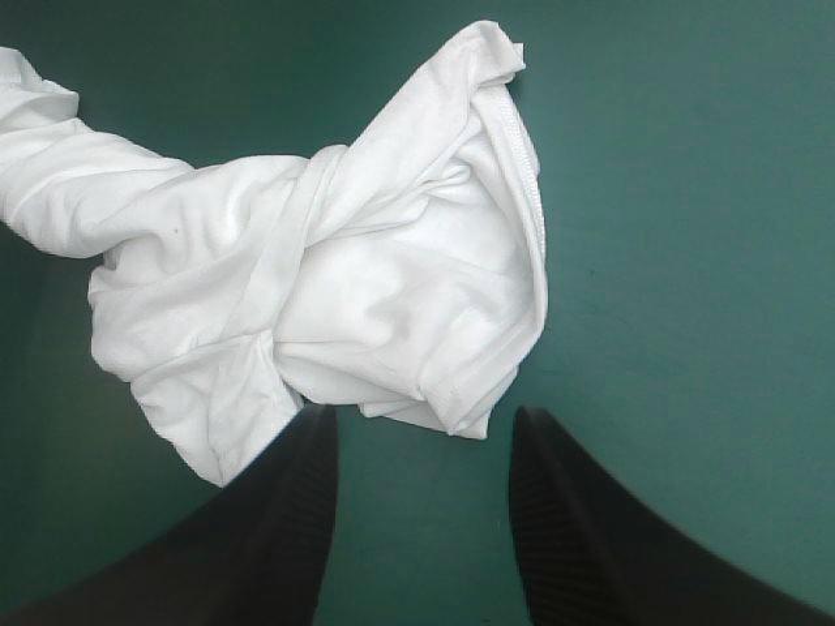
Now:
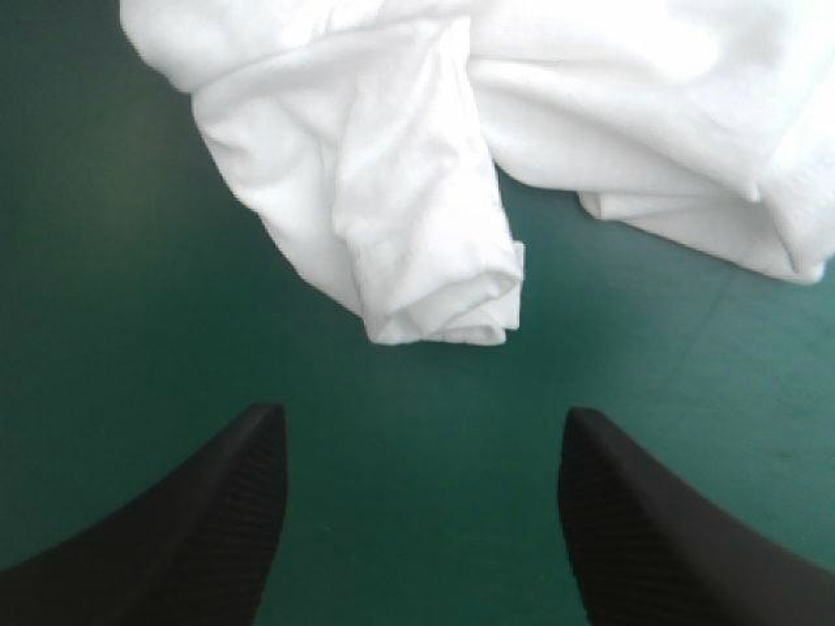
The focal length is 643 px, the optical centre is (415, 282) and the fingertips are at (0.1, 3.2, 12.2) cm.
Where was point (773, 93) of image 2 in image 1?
[409, 351]
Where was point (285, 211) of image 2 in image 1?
[185, 438]
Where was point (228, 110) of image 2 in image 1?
[150, 387]
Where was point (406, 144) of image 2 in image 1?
[242, 395]
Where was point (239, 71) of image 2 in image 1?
[153, 369]
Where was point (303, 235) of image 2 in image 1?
[196, 450]
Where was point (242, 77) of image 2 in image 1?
[154, 372]
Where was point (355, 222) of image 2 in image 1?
[219, 439]
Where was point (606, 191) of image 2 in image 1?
[363, 402]
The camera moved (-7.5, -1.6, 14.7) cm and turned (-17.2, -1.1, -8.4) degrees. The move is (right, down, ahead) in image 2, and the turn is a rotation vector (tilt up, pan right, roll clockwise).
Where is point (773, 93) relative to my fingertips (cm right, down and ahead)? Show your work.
Same point in image 1: (409, 351)
Lens distortion: small
With the camera's turn undone = (409, 351) rotated by (17.2, 1.1, 8.4) degrees = (426, 156)
Disparity in x = 426 - 773 = -347 px
Pixels from centre = 426 - 415 = 11 px
Depth = (focal length * move right - pixels from centre * move ahead) / disparity = (643 * (-7.5) - 11 * 14.7) / (-347) = (-4822.5 - 161.7) / (-347) = -4984.2 / (-347) = 14.4 cm
Right of the camera = (x - centre x) * depth / focal length = (773 - 415) * 14.4 / 643 = 8.0 cm
Down from the camera = (y - centre y) * depth / focal length = (93 - 282) * 14.4 / 643 = -4.2 cm
Offset = (right, down, depth) - fingertips = (8.0, -4.2, 14.4) - (0.1, 3.2, 12.2) = (7.9, -7.4, 2.2) cm
Between the fingers? no
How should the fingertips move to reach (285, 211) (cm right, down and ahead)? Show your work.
Same point in image 1: (185, 438)
Lens distortion: small
With the camera's turn undone = (185, 438) rotated by (17.2, 1.1, 8.4) degrees = (197, 209)
Disparity in x = 197 - 285 = -88 px
Pixels from centre = 197 - 415 = -218 px
Depth = (focal length * move right - pixels from centre * move ahead) / disparity = (643 * (-7.5) - (-218) * 14.7) / (-88) = (-4822.5 - (-3204.6)) / (-88) = -1617.9 / (-88) = 18.4 cm
Right of the camera = (x - centre x) * depth / focal length = (285 - 415) * 18.4 / 643 = -3.7 cm
Down from the camera = (y - centre y) * depth / focal length = (211 - 282) * 18.4 / 643 = -2.0 cm
Offset = (right, down, depth) - fingertips = (-3.7, -2.0, 18.4) - (0.1, 3.2, 12.2) = (-3.8, -5.2, 6.2) cm
Between the fingers? no
